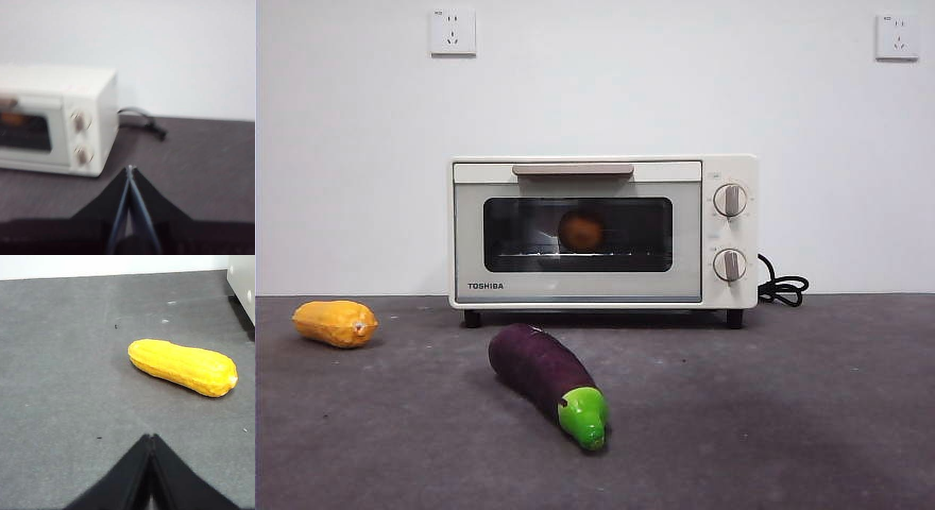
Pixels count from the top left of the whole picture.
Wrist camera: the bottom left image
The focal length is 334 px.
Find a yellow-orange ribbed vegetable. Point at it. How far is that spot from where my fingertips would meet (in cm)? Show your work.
Where the fingertips would meet: pixel (152, 458), depth: about 12.3 cm
Yellow-orange ribbed vegetable: pixel (183, 368), depth: about 34.3 cm
Forward = object depth - fingertip depth = 34.3 - 12.3 = 22.0 cm
Right of the fingertips: about 3.3 cm
Down from the fingertips: about -4.0 cm
Total distance = sqrt(forward^2 + right^2 + down^2) = sqrt(22.0^2 + 3.3^2 + (-4.0)^2) = 22.6 cm
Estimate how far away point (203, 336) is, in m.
0.47
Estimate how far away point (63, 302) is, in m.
0.61
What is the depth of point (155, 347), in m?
0.37
